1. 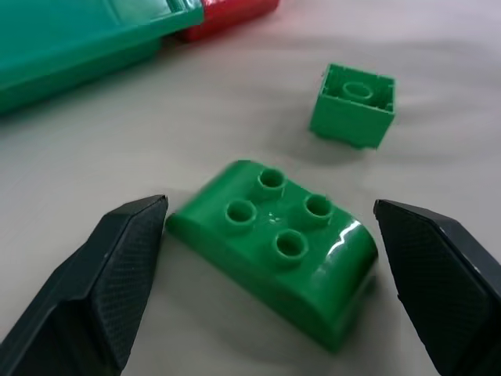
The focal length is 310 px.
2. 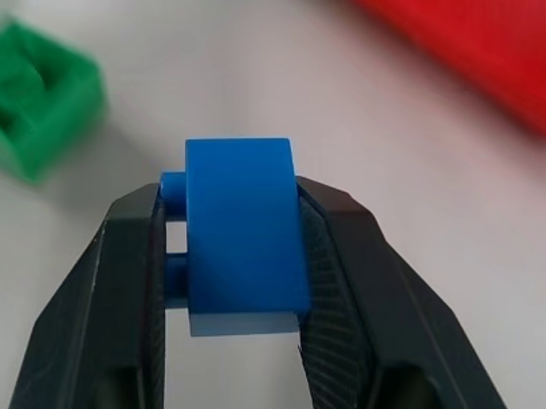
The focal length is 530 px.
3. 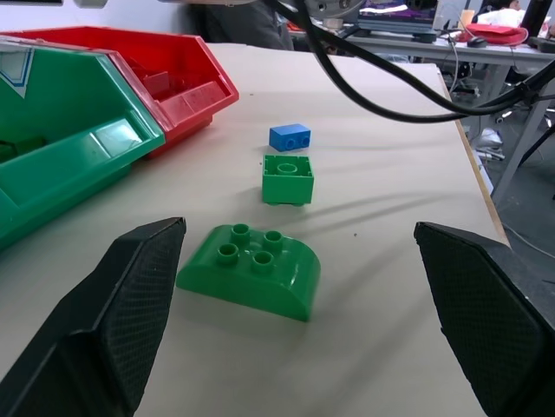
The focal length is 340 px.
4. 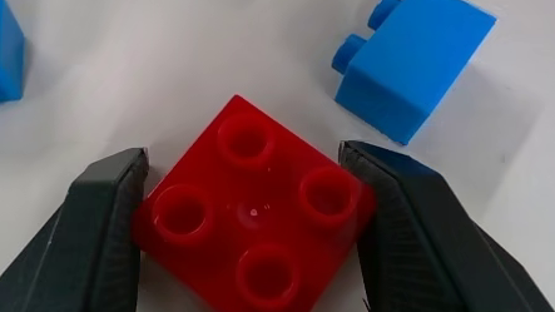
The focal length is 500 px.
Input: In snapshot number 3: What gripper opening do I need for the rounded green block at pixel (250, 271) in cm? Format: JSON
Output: {"value_cm": 3.5}
